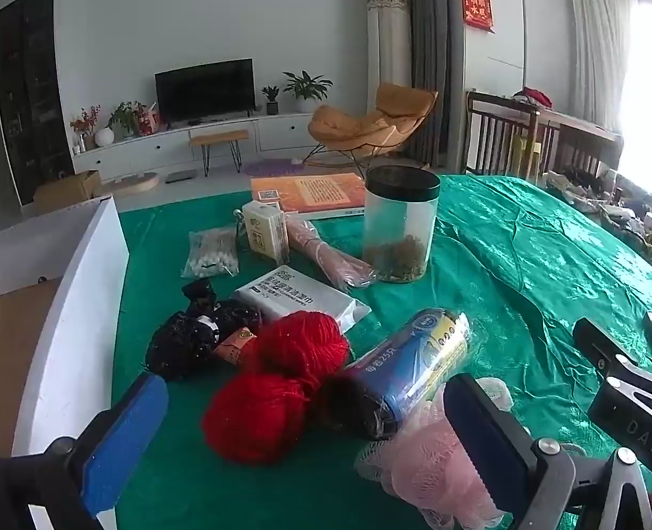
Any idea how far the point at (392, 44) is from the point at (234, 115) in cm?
150
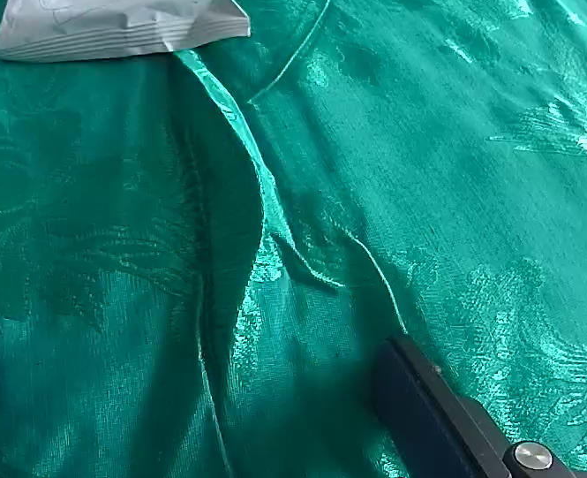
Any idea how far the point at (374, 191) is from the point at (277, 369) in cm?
6
